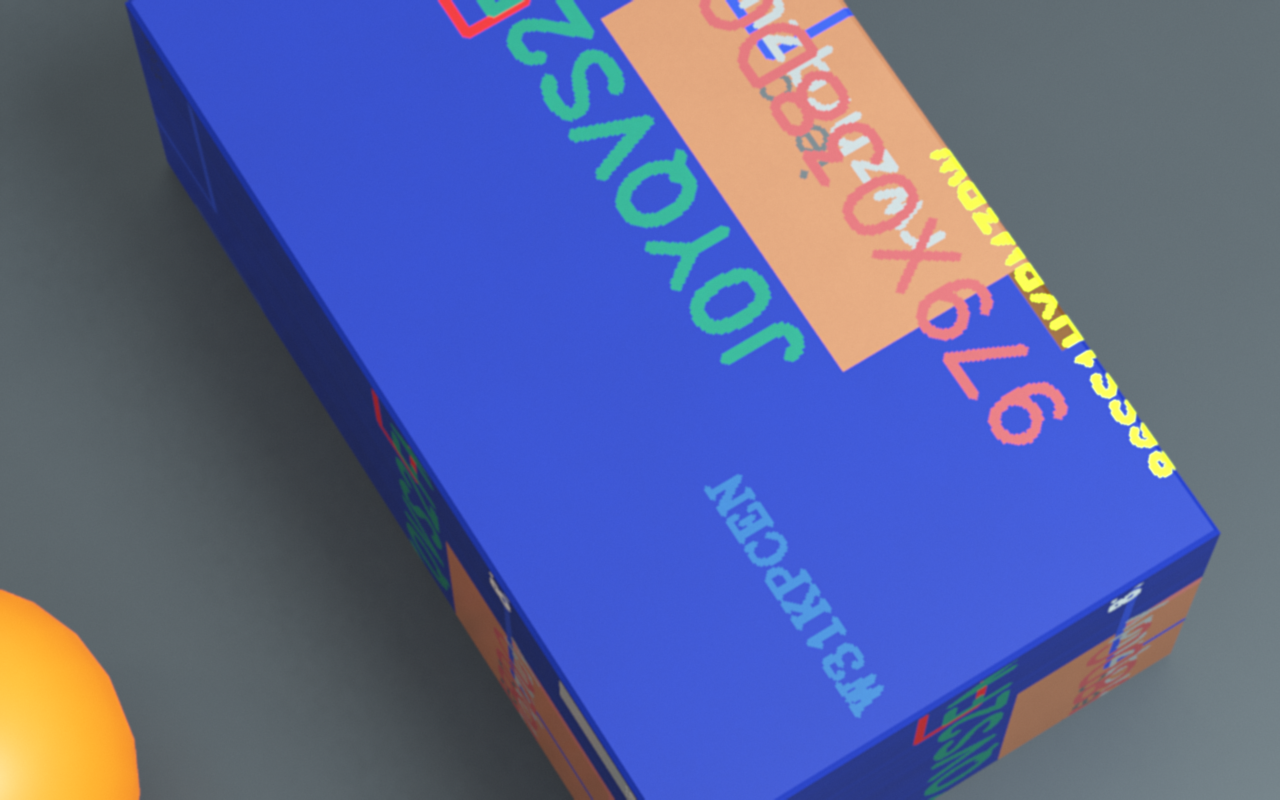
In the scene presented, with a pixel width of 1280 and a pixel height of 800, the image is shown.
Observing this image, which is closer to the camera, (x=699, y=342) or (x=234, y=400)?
(x=699, y=342)

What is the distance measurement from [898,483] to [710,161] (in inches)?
2.26

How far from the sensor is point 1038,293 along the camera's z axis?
61.1 cm

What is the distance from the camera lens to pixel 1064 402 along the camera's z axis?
0.60m

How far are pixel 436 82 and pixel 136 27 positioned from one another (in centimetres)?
4.7

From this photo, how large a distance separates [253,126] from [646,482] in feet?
0.27

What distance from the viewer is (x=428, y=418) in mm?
604

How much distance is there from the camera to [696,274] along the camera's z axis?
2.009 feet

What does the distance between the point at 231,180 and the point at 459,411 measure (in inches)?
2.11

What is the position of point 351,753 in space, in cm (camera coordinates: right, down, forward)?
(-4.5, 5.5, 65.1)

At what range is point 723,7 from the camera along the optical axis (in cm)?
62.7

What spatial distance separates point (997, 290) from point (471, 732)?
0.11 metres

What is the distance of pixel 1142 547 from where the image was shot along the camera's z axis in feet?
1.96

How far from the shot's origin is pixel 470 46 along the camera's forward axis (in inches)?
24.60

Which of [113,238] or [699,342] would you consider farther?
[113,238]

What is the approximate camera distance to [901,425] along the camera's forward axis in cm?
60.4

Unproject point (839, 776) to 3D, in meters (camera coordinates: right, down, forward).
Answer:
(0.028, 0.054, 0.593)

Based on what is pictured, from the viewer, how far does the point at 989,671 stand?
0.59 metres

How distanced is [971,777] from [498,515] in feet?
0.32

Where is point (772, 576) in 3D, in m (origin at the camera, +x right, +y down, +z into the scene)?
(0.019, 0.025, 0.596)
